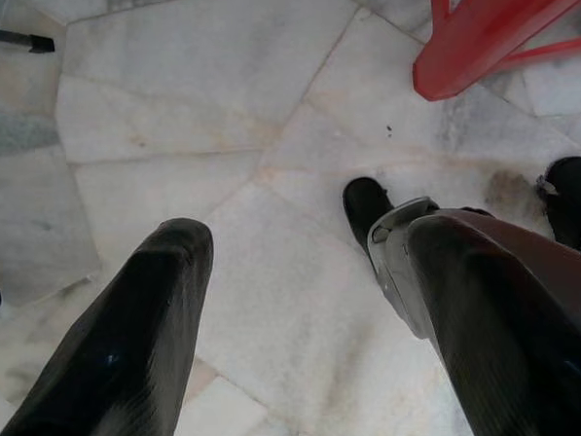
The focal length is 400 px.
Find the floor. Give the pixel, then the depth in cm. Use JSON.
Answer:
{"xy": [187, 107], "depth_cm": 64.2}

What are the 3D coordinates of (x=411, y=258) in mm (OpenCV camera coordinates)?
(32, 11, 105)

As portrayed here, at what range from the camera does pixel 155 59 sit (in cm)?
63.9

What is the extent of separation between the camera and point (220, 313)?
0.669 metres

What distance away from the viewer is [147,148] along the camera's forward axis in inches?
25.78

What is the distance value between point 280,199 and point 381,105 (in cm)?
21.7

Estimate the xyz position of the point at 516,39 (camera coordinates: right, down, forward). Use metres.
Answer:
(0.217, -0.172, 0.378)

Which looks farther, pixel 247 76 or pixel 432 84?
pixel 247 76

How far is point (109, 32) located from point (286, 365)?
62.6 centimetres

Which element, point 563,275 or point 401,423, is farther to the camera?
point 401,423

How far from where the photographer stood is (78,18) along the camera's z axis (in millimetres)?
644

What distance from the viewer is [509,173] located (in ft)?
2.022

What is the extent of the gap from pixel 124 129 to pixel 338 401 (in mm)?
578

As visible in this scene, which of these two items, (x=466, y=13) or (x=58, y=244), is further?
(x=58, y=244)

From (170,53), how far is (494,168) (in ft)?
1.798

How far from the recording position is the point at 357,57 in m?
0.614

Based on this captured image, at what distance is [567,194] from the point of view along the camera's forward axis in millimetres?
590

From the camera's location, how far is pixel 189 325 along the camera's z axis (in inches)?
3.24
